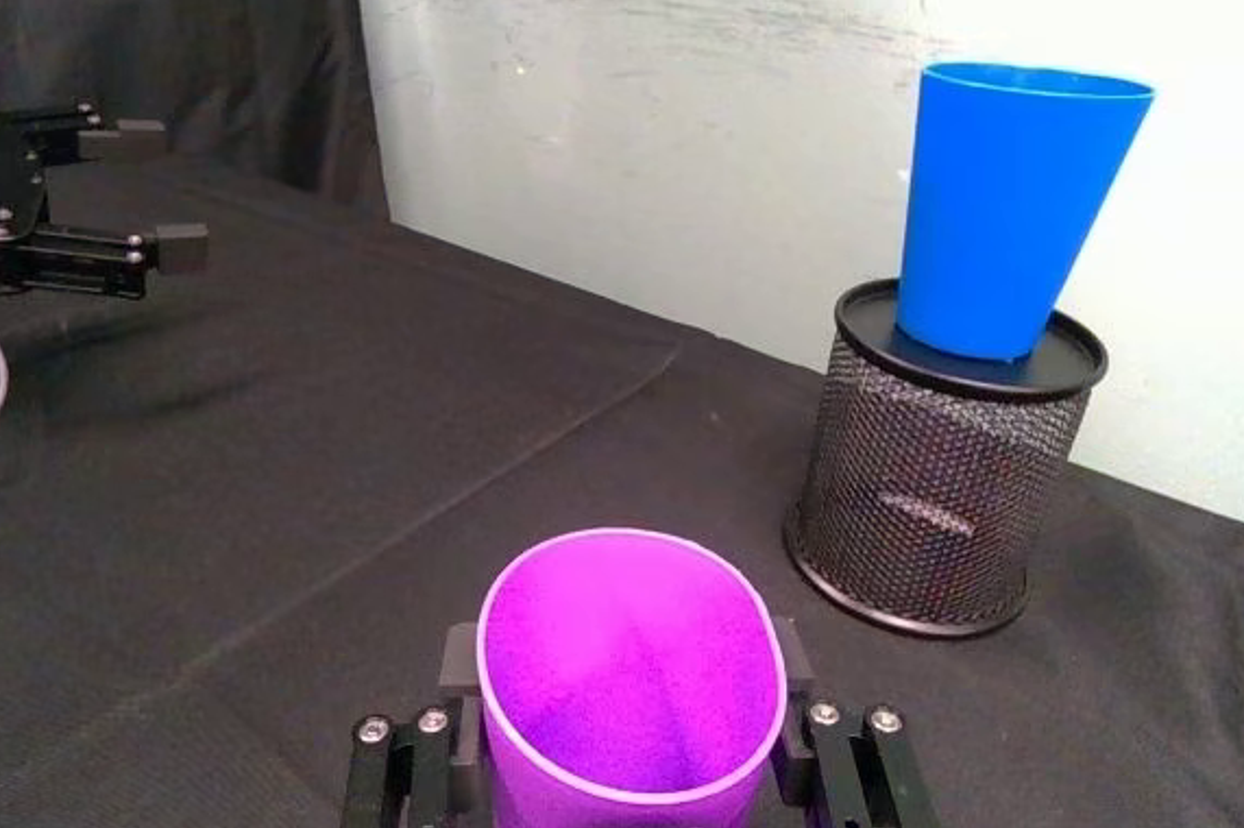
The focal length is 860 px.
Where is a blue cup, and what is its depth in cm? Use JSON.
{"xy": [1020, 147], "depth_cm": 23.3}
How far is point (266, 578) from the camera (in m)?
0.303
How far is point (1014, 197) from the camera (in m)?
0.240
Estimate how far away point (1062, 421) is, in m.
0.257
